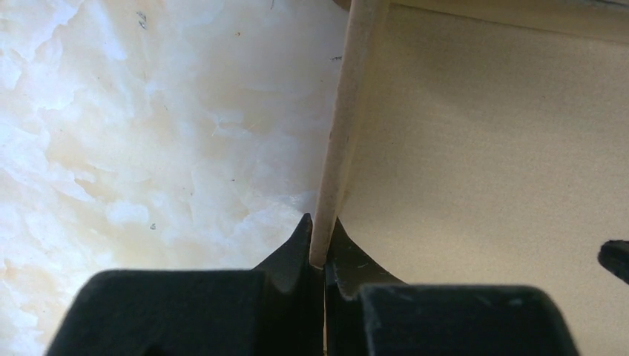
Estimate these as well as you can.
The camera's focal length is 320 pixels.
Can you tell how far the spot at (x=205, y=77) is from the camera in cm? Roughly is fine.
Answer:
14 cm
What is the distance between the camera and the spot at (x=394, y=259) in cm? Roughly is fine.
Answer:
16 cm
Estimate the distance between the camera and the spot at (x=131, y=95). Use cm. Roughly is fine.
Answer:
15 cm
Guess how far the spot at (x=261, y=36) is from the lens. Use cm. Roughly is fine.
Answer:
13 cm
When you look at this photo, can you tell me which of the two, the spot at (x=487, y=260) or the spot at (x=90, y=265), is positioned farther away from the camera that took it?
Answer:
the spot at (x=90, y=265)
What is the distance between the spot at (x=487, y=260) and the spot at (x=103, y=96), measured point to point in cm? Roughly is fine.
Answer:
20 cm
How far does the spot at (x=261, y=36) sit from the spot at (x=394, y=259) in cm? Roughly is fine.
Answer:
12 cm
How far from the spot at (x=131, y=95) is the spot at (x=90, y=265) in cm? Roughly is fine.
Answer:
11 cm
